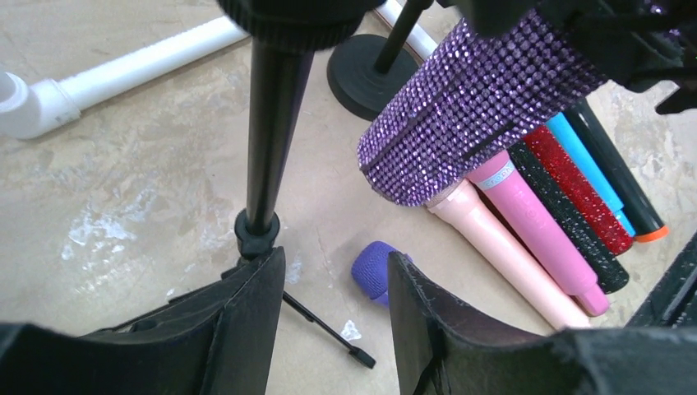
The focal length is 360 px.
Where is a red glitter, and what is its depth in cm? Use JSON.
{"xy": [541, 140], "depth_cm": 39.5}
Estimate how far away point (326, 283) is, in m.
0.310
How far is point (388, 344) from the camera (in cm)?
30.7
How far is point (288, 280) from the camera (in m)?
0.301
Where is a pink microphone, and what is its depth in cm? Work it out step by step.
Position in the image: (497, 178)
Endpoints: (529, 248), (558, 224)
Span in pixels = √((558 - 529)² + (248 - 224)²) = 38 px
Real span ≈ 3.3 cm
Depth = focal length × real span / span in pixels = 360 × 3.3 / 38 = 31.3 cm
